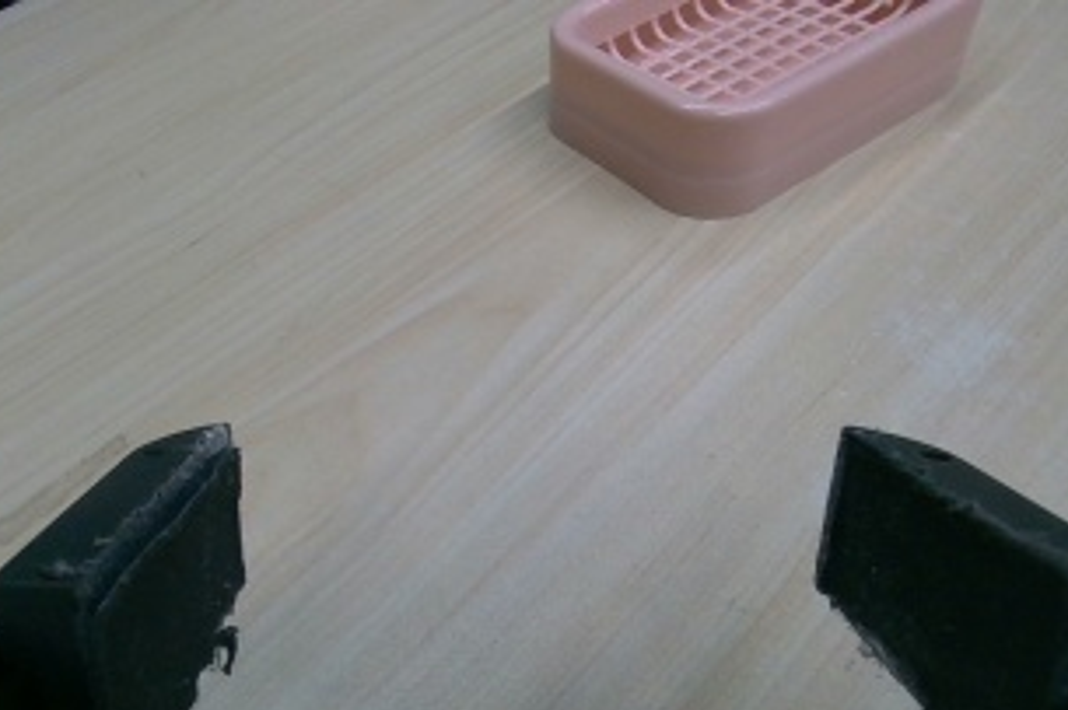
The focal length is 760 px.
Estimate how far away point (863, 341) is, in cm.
19.5
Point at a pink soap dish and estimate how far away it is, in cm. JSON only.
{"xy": [796, 85], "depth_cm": 20.5}
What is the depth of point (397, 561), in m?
0.176
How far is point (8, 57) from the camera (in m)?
0.347
